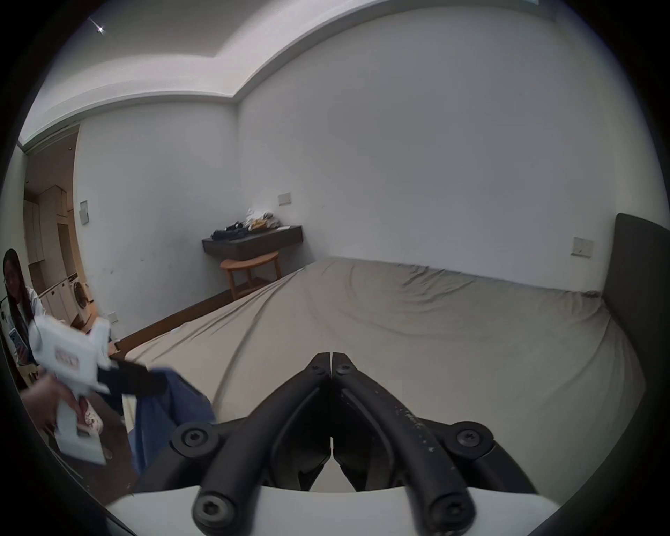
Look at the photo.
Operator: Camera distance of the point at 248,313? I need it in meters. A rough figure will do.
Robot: 0.83 meters
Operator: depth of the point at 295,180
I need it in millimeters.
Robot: 1535 millimeters
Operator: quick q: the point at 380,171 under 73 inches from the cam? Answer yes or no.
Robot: yes
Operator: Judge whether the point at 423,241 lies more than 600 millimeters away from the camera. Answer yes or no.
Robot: yes
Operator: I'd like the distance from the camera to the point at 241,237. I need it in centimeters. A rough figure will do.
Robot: 146 centimeters
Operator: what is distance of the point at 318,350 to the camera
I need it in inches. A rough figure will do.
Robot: 23 inches
